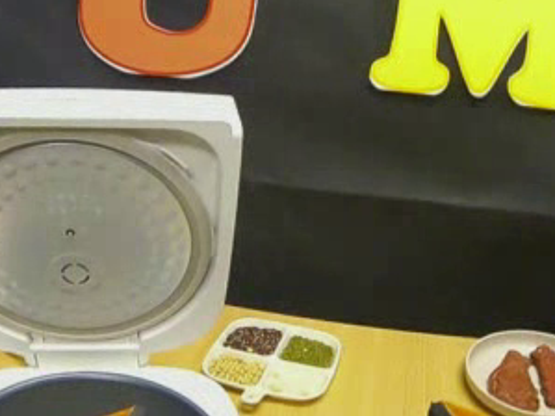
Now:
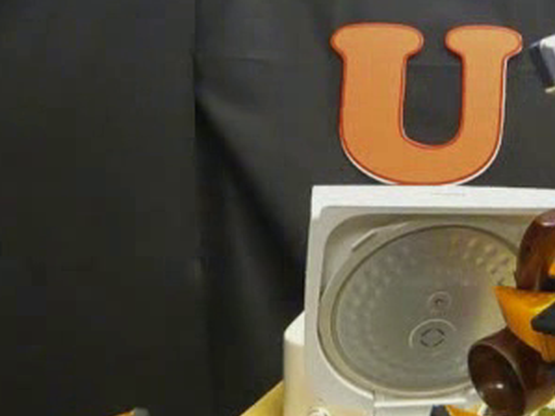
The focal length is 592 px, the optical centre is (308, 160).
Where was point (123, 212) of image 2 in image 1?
out of view
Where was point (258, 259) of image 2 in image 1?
out of view
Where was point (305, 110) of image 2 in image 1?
out of view
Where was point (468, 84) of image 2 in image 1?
out of view
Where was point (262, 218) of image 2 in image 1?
out of view
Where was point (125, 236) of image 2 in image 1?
out of view
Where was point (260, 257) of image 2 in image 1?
out of view
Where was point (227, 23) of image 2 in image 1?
out of view
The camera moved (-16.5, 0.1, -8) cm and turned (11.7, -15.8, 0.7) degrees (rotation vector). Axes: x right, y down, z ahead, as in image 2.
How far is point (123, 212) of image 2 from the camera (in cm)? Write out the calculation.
Match in image 1: out of view, so can't triangulate
Depth ≈ 90.0 cm
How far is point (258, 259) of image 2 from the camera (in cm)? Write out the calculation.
Match in image 1: out of view, so can't triangulate
Depth ≈ 101.8 cm
